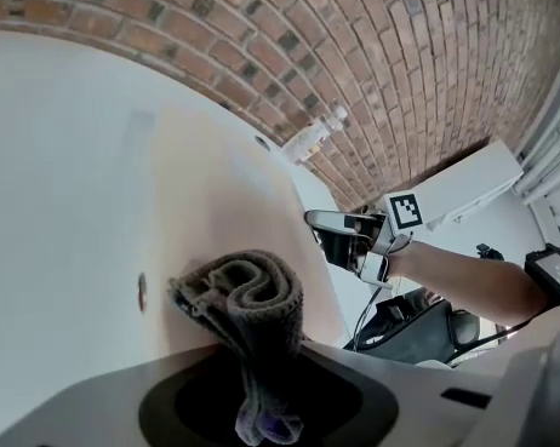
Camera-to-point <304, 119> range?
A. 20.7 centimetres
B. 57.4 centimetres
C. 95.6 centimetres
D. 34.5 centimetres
B
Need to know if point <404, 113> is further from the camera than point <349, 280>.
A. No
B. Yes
B
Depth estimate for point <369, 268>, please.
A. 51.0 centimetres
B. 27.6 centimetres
B
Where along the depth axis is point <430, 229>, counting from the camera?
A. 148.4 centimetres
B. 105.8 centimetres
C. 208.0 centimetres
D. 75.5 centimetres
A
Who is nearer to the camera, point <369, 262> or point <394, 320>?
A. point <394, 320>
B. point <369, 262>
B
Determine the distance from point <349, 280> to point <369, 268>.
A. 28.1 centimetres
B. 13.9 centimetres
A
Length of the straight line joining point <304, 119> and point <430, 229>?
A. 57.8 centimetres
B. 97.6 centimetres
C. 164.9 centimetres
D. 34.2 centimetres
C
